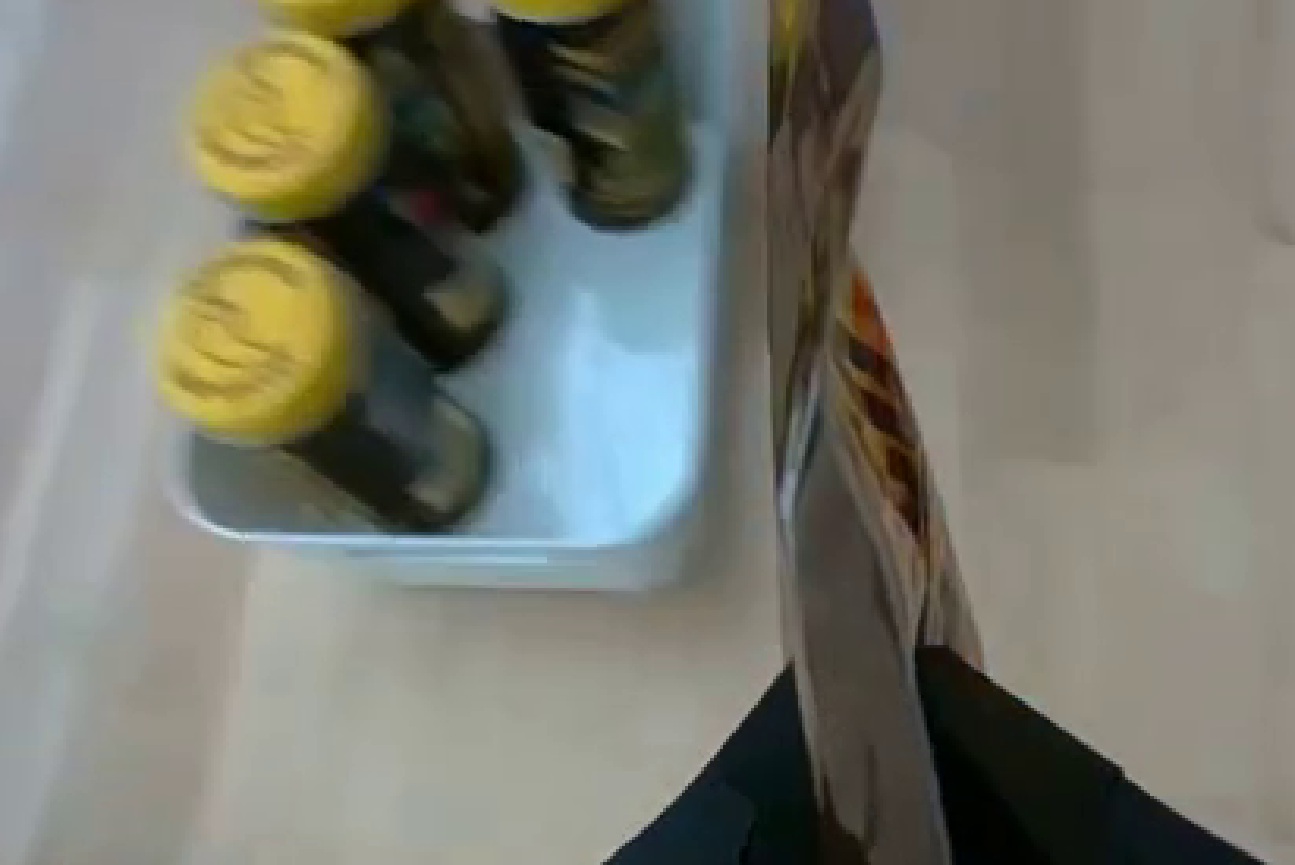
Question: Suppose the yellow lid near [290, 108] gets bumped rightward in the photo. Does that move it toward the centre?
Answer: Yes.

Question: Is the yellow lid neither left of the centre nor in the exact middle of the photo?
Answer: No.

